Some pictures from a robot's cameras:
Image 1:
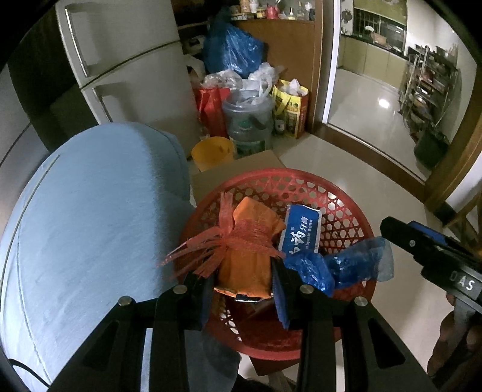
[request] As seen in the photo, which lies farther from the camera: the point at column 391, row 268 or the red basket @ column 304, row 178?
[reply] The red basket @ column 304, row 178.
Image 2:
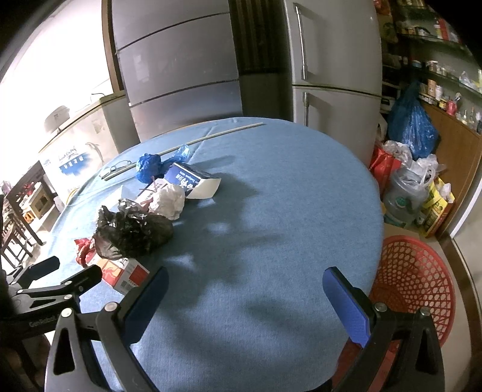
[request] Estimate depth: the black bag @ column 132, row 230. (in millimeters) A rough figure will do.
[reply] 196 mm.
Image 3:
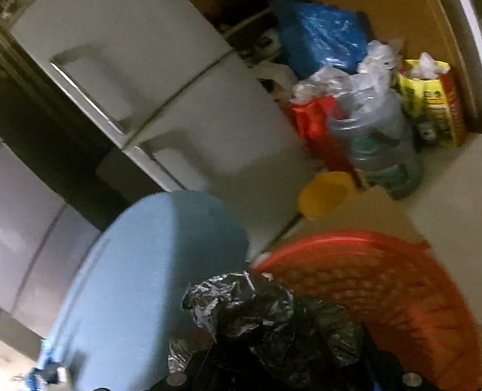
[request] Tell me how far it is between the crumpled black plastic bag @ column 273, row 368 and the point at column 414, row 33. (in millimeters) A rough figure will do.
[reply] 1163 mm.
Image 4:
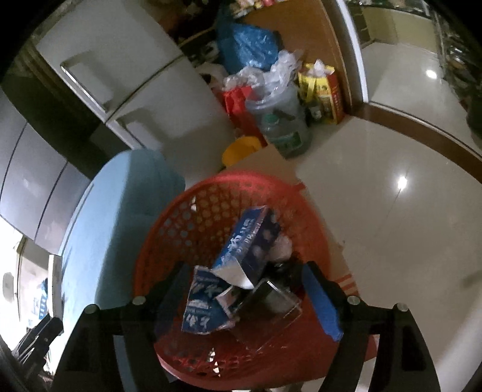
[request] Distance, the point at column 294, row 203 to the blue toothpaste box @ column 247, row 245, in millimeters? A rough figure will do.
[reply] 65 mm.
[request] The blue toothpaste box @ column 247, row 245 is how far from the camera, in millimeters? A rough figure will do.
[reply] 191 mm.
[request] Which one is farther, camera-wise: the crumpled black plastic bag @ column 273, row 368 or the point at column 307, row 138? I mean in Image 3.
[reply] The point at column 307, row 138.
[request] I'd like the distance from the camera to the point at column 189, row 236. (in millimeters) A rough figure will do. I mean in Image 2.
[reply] 258 mm.
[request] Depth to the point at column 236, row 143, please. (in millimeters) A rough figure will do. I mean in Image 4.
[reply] 857 mm.
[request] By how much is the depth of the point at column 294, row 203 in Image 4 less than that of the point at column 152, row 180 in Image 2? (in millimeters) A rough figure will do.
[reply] 197 mm.
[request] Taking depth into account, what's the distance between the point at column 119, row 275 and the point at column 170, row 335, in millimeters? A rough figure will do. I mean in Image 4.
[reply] 99 mm.
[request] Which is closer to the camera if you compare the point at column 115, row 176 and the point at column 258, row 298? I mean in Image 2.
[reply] The point at column 258, row 298.
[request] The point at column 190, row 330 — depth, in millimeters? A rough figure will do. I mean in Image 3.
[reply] 233 mm.
